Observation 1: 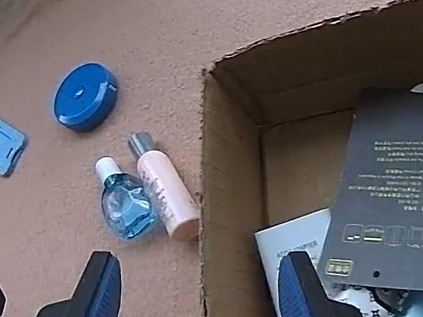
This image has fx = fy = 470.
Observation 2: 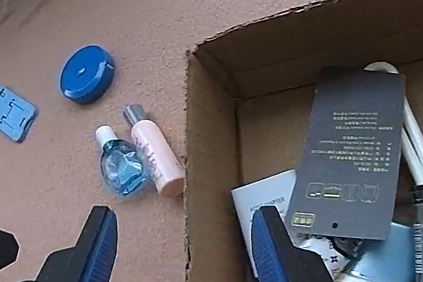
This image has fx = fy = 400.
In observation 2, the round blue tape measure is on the left.
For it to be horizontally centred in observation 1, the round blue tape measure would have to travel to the right.
